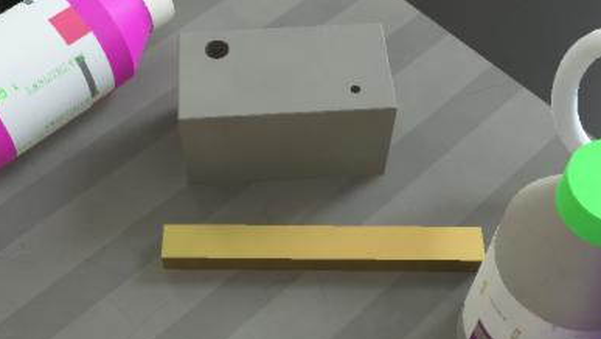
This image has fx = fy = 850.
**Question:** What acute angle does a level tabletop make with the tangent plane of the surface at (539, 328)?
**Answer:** 90°

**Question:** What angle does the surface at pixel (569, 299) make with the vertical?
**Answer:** 28°

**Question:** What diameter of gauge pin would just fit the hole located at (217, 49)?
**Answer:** 11 millimeters

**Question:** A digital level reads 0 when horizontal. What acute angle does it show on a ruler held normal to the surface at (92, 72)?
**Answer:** 18°

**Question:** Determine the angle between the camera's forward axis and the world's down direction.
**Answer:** 33°

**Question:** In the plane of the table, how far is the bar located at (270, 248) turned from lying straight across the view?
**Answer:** 1°

